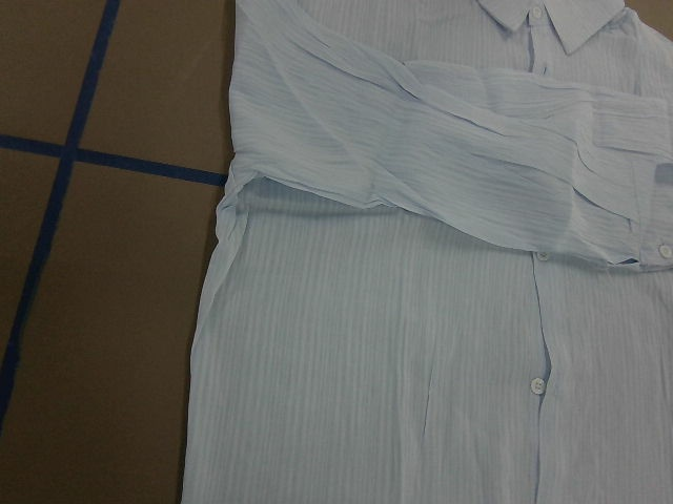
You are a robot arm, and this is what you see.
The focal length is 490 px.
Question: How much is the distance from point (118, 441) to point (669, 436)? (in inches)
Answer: 16.6 in.

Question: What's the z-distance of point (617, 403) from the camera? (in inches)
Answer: 15.6 in.

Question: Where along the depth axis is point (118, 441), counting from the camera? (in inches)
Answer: 12.1 in.

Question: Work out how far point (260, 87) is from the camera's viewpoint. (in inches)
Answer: 15.5 in.

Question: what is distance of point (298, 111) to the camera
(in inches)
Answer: 15.7 in.

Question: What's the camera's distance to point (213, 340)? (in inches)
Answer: 13.2 in.

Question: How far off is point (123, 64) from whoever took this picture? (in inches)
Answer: 14.7 in.

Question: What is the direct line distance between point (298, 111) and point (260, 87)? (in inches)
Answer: 1.4 in.

